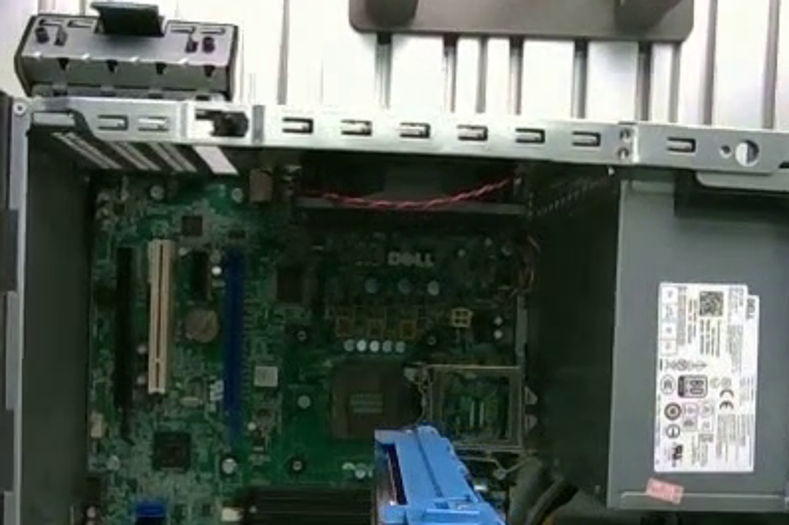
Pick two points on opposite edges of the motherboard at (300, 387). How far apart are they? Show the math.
Physical span ≈ 24.9 cm
Edges: (90, 383), (528, 392)
Apparent span = √((528 - 90)² + (392 - 383)²) = 438 px
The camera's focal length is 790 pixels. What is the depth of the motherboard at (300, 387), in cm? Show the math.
Distance from the camera = focal length × physical span / apparent span = 790 × 24.9 / 438 = 44.9 cm
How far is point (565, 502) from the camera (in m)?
0.449
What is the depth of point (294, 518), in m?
0.453
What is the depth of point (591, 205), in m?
0.353
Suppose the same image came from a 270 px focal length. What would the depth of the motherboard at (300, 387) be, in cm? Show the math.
Distance from the camera = focal length × physical span / apparent span = 270 × 24.9 / 438 = 15.3 cm
